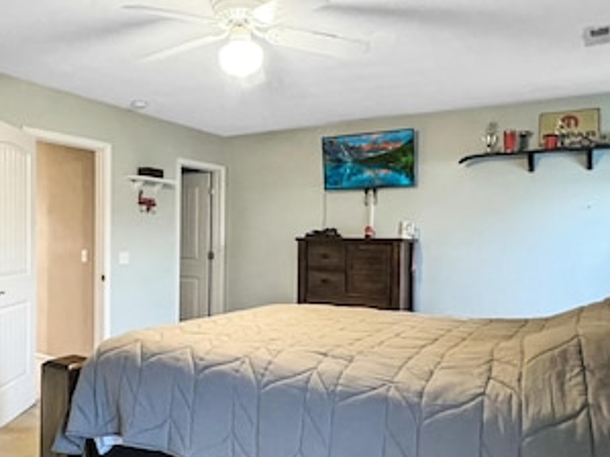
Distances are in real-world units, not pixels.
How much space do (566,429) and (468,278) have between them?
12.6 ft

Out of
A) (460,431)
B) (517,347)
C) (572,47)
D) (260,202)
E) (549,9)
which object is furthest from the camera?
(260,202)

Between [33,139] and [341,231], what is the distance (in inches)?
113

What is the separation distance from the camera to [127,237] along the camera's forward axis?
16.0 feet

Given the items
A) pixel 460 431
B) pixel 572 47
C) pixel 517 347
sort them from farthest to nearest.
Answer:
1. pixel 572 47
2. pixel 517 347
3. pixel 460 431

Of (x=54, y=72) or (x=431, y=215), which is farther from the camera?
(x=431, y=215)

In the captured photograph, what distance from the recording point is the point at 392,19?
306 centimetres

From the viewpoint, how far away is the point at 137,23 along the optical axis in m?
3.00

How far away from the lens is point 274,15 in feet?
8.41

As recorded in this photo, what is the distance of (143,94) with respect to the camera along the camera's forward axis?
14.3 ft

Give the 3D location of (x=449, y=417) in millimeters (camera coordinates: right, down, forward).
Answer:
(324, 438, 1273)

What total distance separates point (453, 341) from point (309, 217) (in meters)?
3.79

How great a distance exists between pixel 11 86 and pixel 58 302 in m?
2.26

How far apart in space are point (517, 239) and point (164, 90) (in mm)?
3051

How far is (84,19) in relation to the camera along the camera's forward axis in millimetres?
2921

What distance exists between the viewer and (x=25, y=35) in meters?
3.11

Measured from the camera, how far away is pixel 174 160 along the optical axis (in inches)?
214

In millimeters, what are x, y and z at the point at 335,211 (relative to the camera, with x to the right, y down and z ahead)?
(264, -134, 5541)

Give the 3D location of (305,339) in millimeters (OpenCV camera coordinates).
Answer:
(-9, 393, 1901)

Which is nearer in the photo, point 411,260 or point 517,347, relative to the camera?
point 517,347

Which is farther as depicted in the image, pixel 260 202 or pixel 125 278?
pixel 260 202

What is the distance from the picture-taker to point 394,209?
526cm

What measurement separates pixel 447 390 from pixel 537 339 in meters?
0.44
